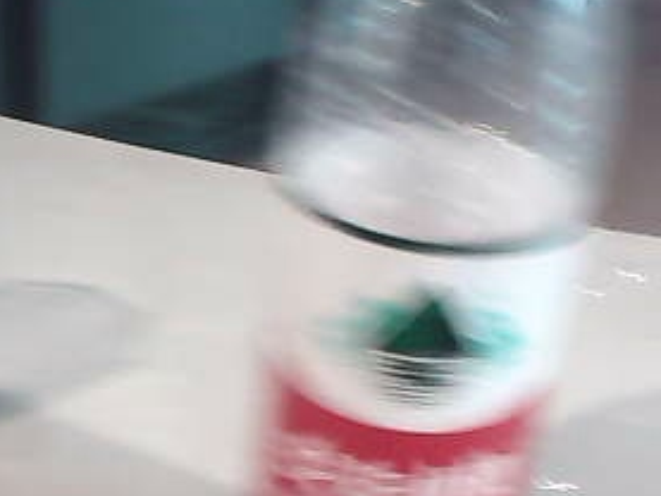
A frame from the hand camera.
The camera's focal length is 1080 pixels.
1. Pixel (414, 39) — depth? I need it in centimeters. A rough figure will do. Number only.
20
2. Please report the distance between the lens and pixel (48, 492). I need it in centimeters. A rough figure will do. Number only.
32
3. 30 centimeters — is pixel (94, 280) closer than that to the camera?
No.
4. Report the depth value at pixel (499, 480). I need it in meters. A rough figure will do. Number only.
0.23
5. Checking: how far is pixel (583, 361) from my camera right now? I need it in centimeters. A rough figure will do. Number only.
42
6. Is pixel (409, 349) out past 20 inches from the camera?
No.
